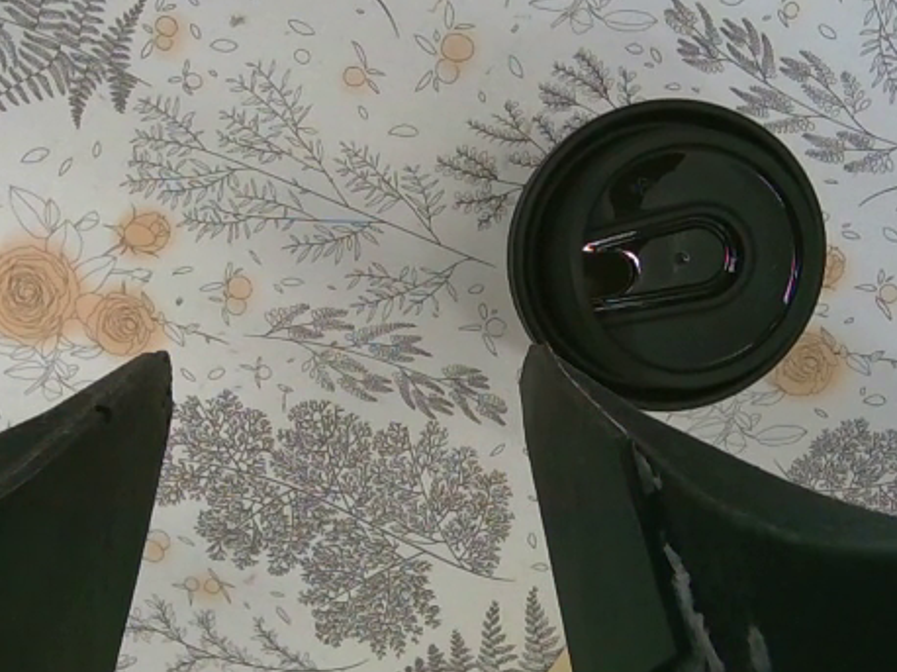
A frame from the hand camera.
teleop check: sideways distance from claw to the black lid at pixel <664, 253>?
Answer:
right by 8.7 cm
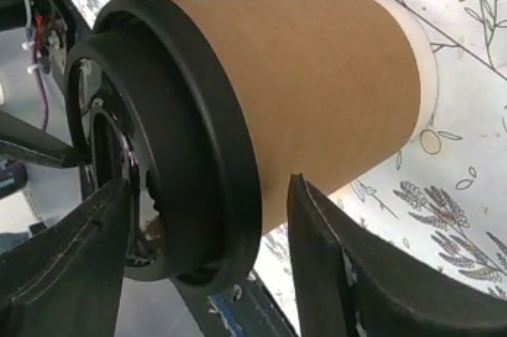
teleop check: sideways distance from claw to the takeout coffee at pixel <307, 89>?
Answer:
right by 2.7 cm
